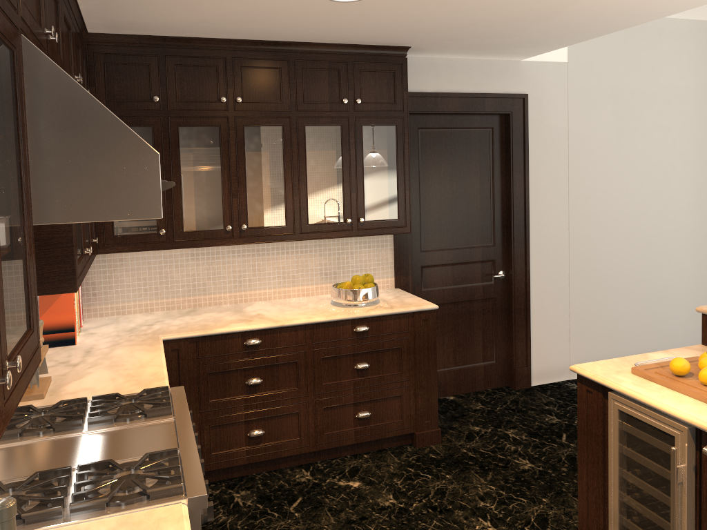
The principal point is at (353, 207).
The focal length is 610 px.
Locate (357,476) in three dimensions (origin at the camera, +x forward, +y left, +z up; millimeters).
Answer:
(3546, -22, -1566)

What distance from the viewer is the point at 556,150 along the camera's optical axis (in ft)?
16.0

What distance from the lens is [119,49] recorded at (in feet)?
11.4

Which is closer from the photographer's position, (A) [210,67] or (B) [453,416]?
(A) [210,67]

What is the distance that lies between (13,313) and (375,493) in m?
2.65

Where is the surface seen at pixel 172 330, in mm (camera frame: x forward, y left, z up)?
(3434, 1017, -692)

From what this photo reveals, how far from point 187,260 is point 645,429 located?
2.79 m

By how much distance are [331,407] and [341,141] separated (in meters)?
1.66

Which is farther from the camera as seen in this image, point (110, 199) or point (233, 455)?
point (233, 455)

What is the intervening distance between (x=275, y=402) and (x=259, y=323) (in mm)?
483

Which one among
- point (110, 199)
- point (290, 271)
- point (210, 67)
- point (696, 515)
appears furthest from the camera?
point (290, 271)

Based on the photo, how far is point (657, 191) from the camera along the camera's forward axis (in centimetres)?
524

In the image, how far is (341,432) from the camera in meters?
3.73

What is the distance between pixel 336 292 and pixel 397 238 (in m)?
0.76

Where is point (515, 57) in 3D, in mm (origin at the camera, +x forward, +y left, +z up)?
(4599, -1222, 1131)

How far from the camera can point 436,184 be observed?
4638 millimetres

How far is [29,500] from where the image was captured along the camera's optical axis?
1.66m

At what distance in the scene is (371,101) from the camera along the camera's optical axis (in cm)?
402

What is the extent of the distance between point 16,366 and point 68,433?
1.15 m

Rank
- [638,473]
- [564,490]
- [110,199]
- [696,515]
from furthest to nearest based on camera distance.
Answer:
1. [564,490]
2. [638,473]
3. [696,515]
4. [110,199]

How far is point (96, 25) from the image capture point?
3.26 m

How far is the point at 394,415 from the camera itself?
12.6 ft
